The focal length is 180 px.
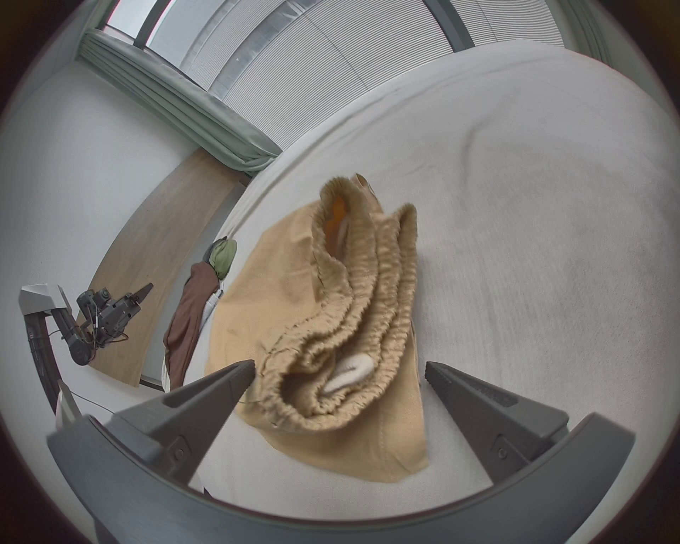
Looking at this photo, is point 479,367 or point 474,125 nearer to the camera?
point 479,367

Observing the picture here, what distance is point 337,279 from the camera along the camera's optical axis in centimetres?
11.1

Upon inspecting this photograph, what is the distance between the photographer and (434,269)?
11.5cm

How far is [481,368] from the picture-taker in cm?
7.2

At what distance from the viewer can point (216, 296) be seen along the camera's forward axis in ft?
1.300

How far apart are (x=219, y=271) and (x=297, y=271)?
40.1cm

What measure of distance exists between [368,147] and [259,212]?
37.5 cm

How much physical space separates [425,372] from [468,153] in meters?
0.193

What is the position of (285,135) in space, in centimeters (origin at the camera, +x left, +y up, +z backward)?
(36.6, 92.6, -103.5)

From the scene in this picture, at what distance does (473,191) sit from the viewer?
0.118 metres

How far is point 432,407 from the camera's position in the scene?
0.077m

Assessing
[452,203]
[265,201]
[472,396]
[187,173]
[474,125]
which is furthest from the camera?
[187,173]

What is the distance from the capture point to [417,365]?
9.4 centimetres

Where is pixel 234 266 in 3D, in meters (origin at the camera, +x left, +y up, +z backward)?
(0.263, 0.015, -0.424)

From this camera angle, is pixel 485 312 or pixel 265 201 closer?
pixel 485 312

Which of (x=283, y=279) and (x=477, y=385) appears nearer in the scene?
(x=477, y=385)

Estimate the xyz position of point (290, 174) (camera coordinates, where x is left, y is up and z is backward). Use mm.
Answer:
(151, 302, -514)

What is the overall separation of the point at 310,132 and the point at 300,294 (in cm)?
111.0

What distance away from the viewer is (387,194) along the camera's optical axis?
7.13 inches

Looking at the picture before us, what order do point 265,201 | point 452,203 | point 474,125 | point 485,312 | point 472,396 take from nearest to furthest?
point 472,396
point 485,312
point 452,203
point 474,125
point 265,201

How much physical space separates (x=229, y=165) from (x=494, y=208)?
145.4cm

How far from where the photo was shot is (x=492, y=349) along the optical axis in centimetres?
7.3

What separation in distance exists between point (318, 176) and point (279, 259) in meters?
0.235
